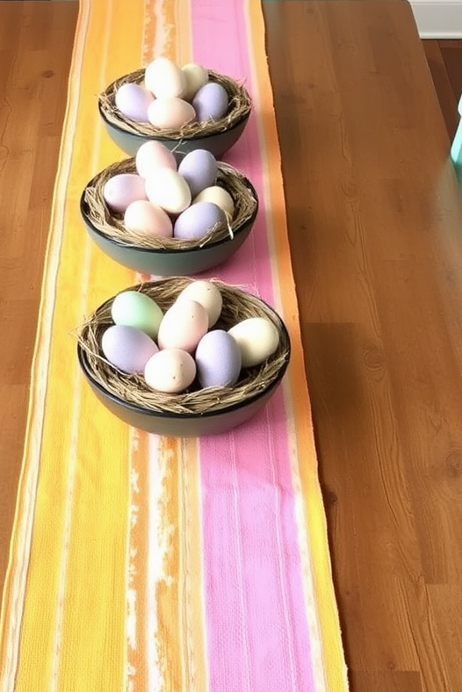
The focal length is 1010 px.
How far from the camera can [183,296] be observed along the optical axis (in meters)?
1.14

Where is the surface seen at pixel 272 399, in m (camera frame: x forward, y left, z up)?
(1.18, -0.05, -0.06)

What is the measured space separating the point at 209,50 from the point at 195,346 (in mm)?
829

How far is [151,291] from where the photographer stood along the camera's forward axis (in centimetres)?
120

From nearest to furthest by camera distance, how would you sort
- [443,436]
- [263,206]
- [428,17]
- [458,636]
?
[458,636] < [443,436] < [263,206] < [428,17]

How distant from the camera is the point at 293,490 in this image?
1071 millimetres

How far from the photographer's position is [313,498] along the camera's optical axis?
41.9 inches

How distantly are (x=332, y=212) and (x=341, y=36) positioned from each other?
53 cm

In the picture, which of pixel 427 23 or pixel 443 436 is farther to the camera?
pixel 427 23

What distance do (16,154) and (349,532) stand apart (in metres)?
0.83

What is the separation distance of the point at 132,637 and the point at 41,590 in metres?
0.11

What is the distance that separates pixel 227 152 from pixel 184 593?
771mm

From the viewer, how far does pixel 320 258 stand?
1384 mm

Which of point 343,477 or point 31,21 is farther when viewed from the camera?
point 31,21

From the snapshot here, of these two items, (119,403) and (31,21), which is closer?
(119,403)

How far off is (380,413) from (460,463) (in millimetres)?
109

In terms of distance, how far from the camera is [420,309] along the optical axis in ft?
4.30

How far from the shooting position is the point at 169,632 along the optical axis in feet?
3.08

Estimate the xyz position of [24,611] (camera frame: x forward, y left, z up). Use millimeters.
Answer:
(947, 200, -257)

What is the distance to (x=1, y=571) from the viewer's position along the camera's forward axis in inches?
38.9

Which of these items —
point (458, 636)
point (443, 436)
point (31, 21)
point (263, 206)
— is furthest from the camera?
point (31, 21)

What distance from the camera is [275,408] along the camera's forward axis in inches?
45.9

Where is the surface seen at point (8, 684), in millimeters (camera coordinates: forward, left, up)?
(892, 204, -310)
